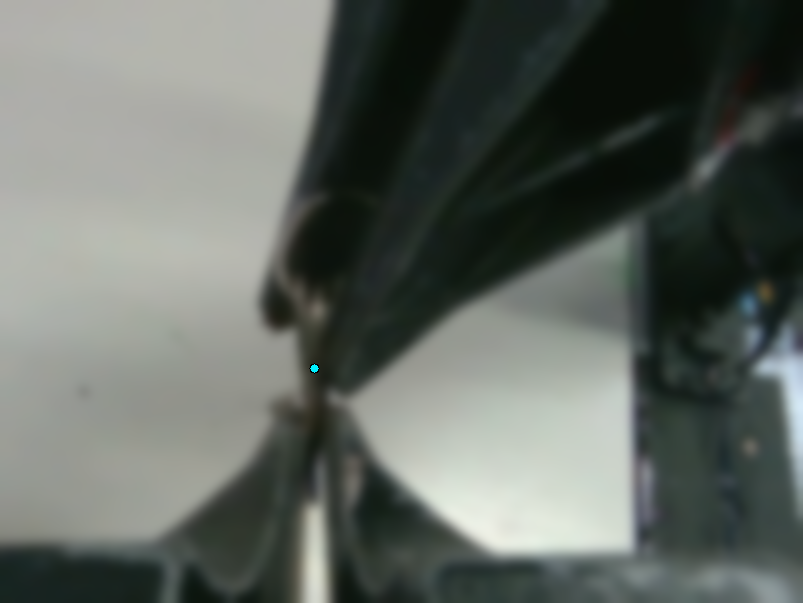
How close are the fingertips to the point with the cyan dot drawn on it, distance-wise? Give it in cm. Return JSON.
{"estimate_cm": 2.3}
